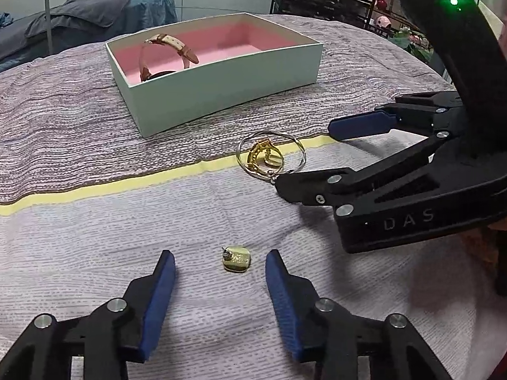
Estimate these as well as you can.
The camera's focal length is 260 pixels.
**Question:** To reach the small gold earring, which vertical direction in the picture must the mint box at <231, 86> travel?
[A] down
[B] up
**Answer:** A

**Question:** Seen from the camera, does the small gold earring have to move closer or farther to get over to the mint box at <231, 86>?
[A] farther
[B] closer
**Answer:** A

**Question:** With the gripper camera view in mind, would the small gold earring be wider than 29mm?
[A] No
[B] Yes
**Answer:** A

